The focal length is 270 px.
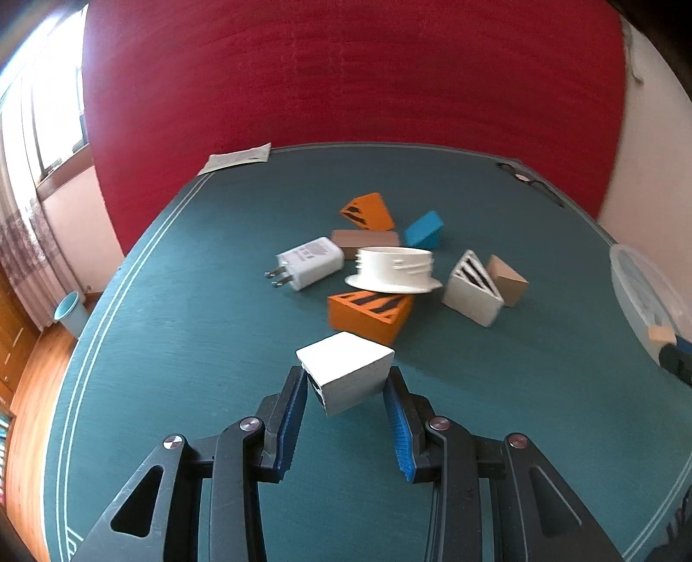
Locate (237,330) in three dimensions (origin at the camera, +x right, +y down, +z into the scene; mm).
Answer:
(-78, 20, 179)

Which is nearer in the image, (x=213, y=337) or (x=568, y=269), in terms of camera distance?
(x=213, y=337)

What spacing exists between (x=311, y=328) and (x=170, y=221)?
287mm

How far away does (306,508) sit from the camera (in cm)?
10.2

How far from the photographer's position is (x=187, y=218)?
0.992 feet

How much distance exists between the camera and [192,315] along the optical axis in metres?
0.188

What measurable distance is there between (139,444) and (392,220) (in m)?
0.304

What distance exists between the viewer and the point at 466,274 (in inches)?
6.82

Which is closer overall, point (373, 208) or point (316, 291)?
point (316, 291)

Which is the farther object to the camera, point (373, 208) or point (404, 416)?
point (373, 208)

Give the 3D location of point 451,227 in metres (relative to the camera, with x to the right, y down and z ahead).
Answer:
(0.115, -0.084, 0.271)

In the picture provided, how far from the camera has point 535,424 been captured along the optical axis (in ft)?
0.408

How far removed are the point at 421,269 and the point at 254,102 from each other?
0.568 m

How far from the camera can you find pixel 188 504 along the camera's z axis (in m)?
0.049

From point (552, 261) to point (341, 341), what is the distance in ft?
0.896

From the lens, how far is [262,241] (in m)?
0.253

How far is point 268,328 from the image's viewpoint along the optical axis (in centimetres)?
18.0
